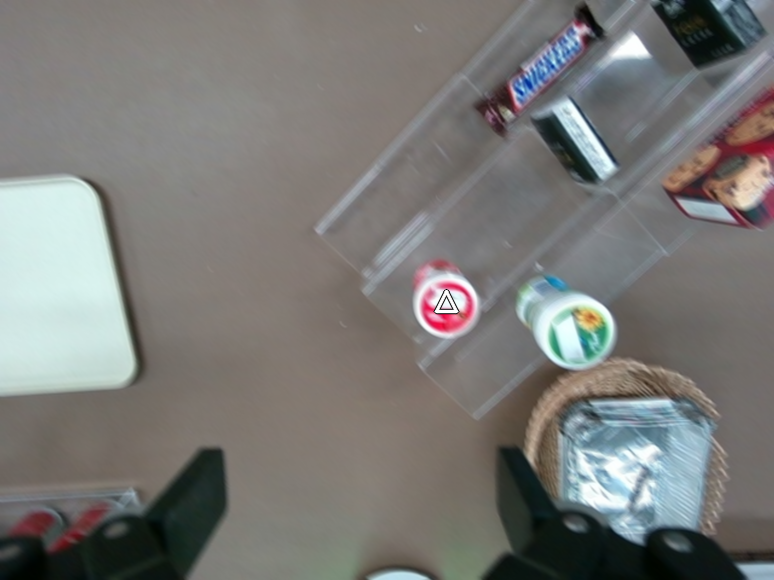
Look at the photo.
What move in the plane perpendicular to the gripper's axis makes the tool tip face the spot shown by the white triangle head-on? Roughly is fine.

Right 5cm, up 1cm.

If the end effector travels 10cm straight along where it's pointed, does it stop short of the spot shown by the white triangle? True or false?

True.

